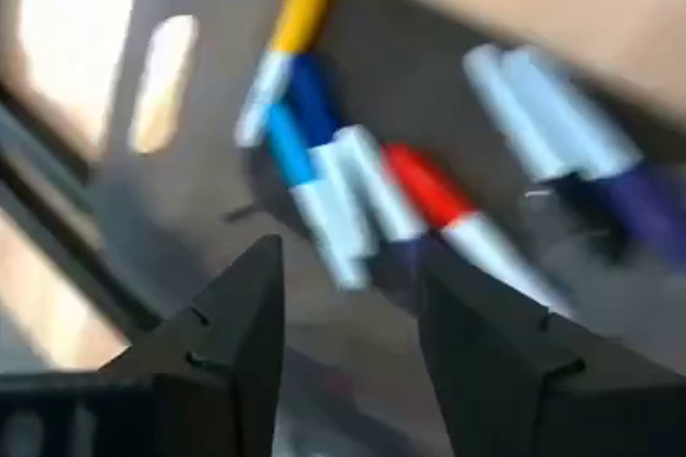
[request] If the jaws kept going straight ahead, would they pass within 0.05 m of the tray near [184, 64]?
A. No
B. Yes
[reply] A
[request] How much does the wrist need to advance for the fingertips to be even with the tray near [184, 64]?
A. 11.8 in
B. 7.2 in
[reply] B
